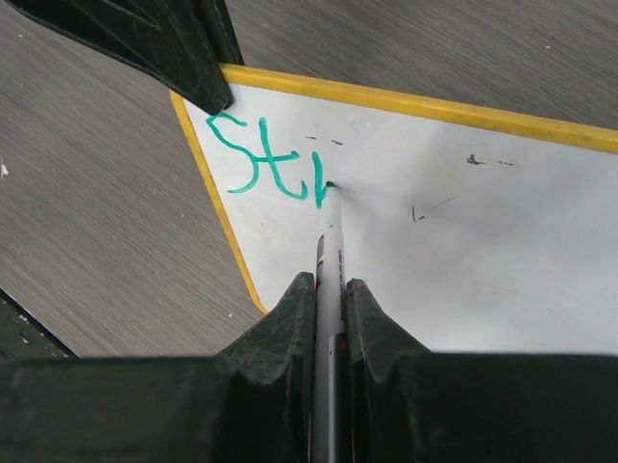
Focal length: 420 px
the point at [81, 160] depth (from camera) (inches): 15.7
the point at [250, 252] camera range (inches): 10.3
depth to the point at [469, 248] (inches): 7.0
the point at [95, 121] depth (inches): 15.5
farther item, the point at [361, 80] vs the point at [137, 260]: point at [137, 260]
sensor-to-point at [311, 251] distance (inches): 9.3
